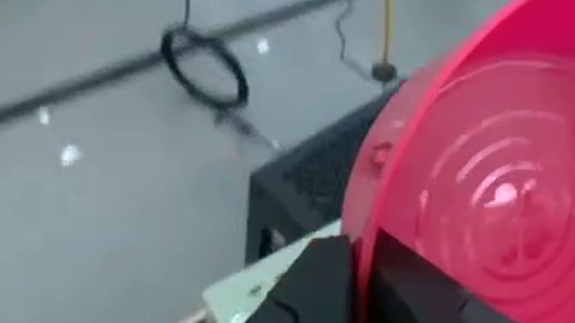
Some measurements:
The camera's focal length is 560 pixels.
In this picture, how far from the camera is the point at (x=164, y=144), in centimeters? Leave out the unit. 161.5
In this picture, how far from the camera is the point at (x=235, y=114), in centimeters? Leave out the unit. 170.5
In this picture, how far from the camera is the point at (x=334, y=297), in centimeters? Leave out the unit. 7.5
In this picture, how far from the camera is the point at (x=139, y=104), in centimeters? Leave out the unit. 169.9
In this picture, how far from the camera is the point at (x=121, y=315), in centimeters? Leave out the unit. 128.6
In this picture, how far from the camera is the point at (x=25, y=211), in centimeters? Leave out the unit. 143.7
